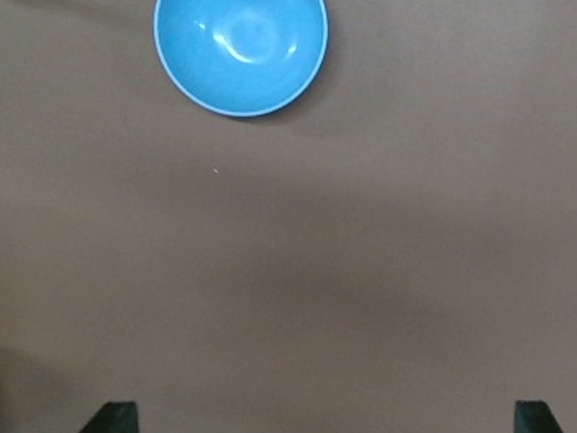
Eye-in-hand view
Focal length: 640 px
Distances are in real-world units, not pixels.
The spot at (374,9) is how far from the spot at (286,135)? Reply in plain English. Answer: The actual distance between the spot at (286,135) and the spot at (374,9) is close to 131 mm.
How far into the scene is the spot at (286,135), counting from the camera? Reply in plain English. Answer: From where the picture was taken, the spot at (286,135) is about 552 mm away.
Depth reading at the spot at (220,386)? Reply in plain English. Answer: The distance from the camera to the spot at (220,386) is 613 mm.
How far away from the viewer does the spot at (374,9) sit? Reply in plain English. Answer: The spot at (374,9) appears at a camera distance of 517 mm.
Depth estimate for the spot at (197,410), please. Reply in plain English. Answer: The spot at (197,410) appears at a camera distance of 622 mm.
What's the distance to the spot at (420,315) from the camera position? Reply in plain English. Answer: The camera is separated from the spot at (420,315) by 570 mm.
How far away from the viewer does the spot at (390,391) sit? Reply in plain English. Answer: The camera sees the spot at (390,391) at a depth of 590 mm.
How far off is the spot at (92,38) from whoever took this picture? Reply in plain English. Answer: From the lens, the spot at (92,38) is about 558 mm away.
